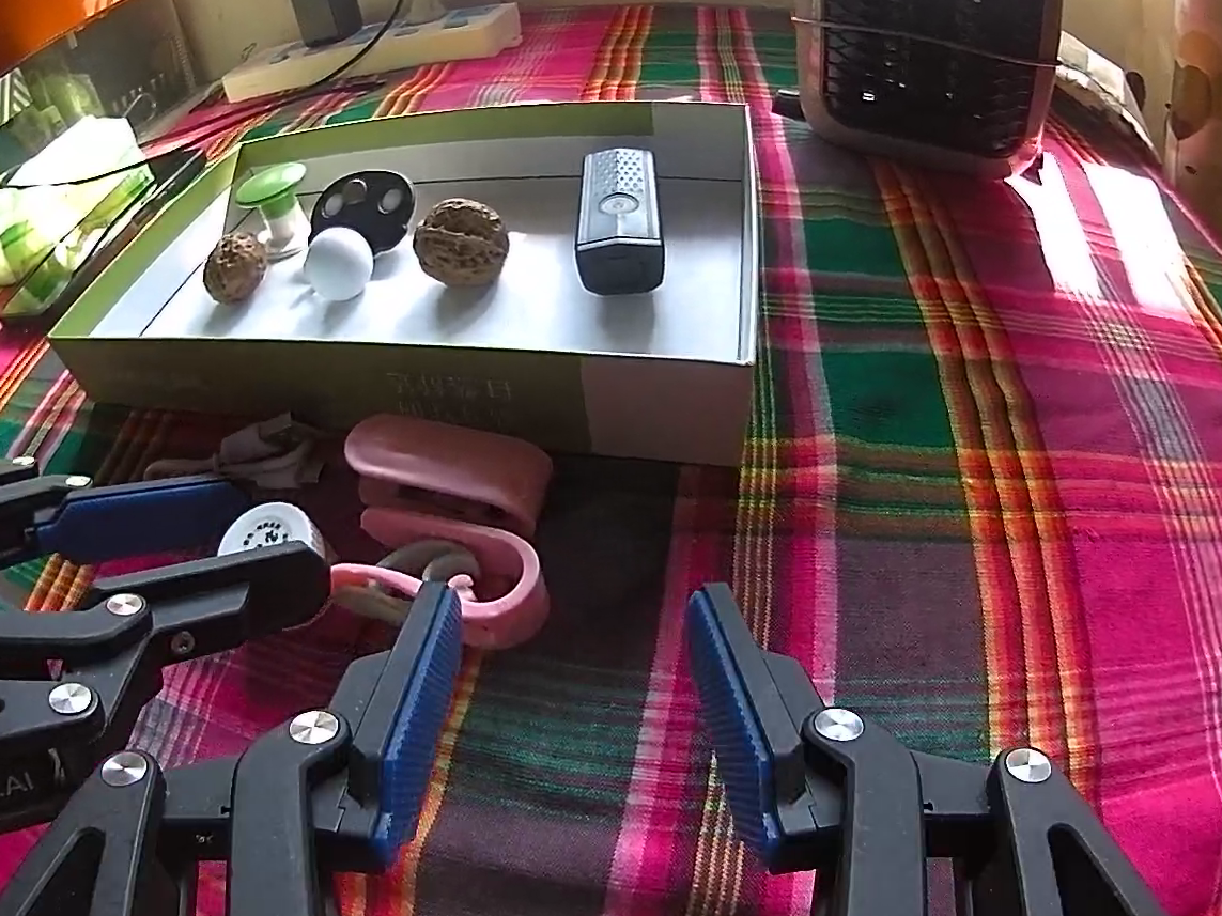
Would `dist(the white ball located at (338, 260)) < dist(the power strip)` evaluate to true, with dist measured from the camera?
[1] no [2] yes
[2] yes
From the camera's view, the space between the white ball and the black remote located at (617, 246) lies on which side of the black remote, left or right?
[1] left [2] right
[1] left
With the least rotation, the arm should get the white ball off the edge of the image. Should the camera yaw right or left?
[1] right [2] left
[1] right
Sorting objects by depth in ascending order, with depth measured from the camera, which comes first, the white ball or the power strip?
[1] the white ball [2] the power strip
[1] the white ball
